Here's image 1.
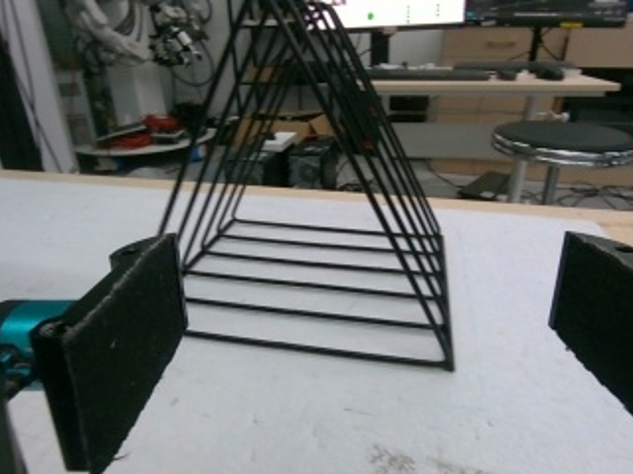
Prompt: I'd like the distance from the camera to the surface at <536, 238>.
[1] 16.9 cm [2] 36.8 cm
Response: 2

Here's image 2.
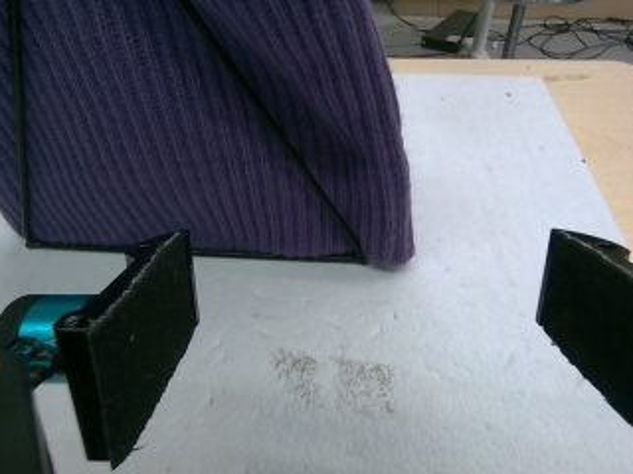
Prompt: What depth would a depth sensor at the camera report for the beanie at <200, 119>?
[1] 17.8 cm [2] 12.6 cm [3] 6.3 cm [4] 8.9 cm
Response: 1

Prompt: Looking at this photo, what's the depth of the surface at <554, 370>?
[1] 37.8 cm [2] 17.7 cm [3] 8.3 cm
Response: 2

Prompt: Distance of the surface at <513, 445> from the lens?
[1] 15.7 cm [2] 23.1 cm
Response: 1

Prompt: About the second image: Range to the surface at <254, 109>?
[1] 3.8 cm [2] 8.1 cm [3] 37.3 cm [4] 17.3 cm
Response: 4

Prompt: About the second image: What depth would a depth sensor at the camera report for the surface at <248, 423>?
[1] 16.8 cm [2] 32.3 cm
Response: 1

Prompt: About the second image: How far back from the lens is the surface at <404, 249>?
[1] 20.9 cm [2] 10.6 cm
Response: 1

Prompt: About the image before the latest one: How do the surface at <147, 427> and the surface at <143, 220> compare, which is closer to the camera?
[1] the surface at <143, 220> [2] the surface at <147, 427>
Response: 2

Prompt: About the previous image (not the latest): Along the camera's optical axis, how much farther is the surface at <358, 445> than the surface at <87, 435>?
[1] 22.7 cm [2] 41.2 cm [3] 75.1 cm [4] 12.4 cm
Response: 4

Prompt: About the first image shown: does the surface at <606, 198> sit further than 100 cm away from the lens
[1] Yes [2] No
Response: 1

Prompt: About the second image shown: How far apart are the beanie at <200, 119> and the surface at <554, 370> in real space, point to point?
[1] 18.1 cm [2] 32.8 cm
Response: 1

